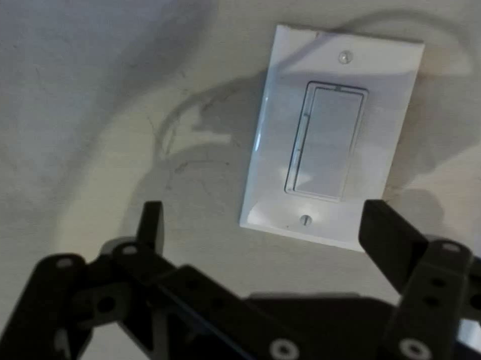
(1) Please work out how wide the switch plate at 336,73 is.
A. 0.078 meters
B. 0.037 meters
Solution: A.
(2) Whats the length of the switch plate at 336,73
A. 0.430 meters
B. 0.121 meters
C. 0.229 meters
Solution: B.
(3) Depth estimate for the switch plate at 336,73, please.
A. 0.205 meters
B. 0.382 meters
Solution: A.
